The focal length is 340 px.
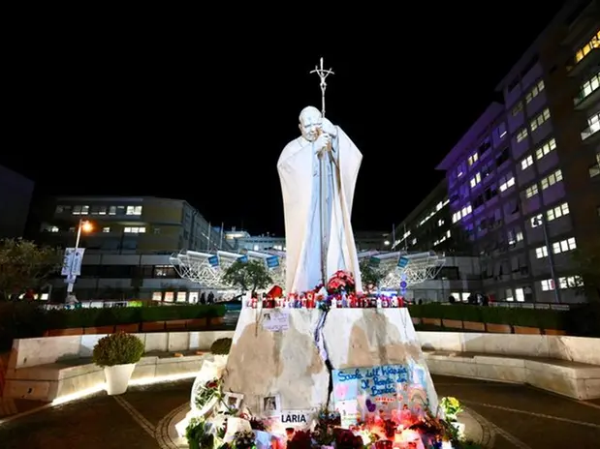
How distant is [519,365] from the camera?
11215mm

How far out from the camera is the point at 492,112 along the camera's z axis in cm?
5108

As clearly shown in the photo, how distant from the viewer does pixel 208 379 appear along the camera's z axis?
24.3 feet

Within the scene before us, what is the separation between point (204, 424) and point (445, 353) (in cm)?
1130

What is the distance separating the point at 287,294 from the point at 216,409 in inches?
110

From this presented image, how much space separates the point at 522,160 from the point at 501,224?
33.4ft

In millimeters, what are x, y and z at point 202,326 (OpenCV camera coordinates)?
(-6114, 6434, 21896)

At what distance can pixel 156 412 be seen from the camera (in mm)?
8623

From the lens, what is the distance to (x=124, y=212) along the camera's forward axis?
65.2m

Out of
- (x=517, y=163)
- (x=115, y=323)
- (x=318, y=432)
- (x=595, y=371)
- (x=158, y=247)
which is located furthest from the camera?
(x=158, y=247)

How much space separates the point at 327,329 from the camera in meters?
6.56

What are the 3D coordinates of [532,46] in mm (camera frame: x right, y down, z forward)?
(29349, -22405, 41923)

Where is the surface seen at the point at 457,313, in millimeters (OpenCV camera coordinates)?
(9589, 5398, 20475)

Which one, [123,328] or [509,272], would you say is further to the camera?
[509,272]

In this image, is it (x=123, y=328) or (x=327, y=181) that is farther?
(x=123, y=328)

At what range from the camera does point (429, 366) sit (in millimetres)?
13495

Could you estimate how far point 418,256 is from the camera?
3034 centimetres

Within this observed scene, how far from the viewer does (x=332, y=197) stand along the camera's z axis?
9530mm

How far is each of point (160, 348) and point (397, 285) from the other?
28411 mm

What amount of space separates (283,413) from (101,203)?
70465 millimetres

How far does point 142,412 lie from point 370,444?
611cm

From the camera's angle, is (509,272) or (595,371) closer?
(595,371)

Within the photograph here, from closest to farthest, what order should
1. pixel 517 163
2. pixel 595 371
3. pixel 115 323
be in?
1. pixel 595 371
2. pixel 115 323
3. pixel 517 163
